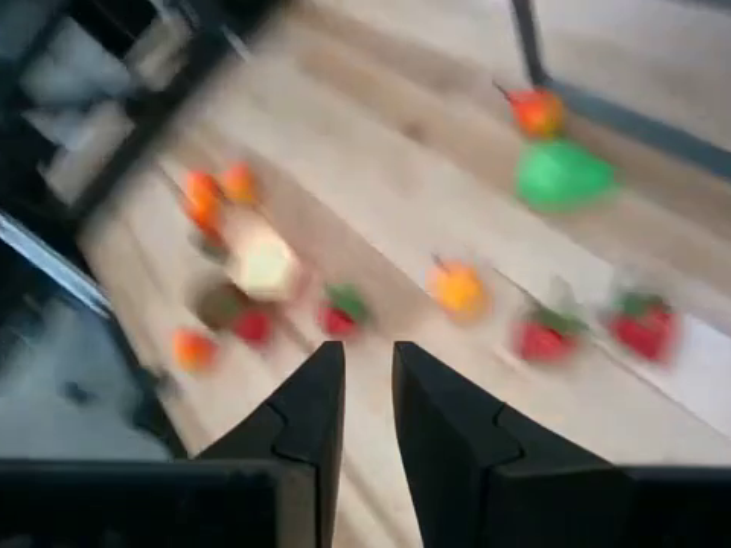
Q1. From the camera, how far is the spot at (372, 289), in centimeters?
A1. 38.8 centimeters

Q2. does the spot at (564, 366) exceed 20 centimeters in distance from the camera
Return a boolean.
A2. true

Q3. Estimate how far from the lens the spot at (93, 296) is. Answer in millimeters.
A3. 529 millimeters

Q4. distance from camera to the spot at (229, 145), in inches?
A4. 20.7 inches

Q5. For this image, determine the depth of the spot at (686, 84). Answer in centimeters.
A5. 33.8 centimeters

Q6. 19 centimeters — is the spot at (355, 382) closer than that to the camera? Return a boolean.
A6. false

